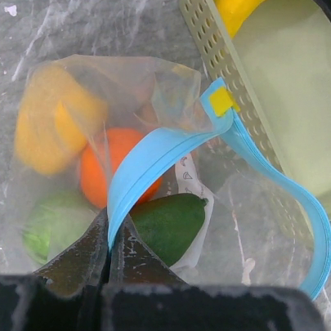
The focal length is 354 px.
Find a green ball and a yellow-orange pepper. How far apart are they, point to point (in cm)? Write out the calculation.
Green ball: pixel (51, 230), depth: about 29.1 cm
Yellow-orange pepper: pixel (46, 128), depth: about 28.9 cm
Gap in the image plane: about 8.5 cm
Depth gap = 29.1 - 28.9 = 0.2 cm
Straight-line distance = sqrt(gap in the image plane^2 + depth gap^2) = sqrt(8.5^2 + 0.2^2) = 8.5 cm
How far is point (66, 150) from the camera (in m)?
0.29
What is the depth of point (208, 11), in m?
0.29
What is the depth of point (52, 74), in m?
0.28
